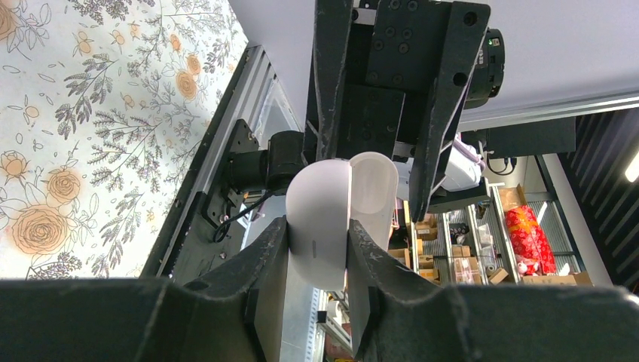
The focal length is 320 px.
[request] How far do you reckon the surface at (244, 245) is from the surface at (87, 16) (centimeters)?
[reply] 36.2
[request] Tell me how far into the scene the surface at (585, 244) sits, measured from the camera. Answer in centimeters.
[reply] 358.3
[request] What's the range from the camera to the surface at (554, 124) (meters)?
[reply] 0.833
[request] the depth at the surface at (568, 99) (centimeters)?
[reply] 72.2
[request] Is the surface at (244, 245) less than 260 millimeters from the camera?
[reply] no
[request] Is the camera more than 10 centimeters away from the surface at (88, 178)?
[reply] yes
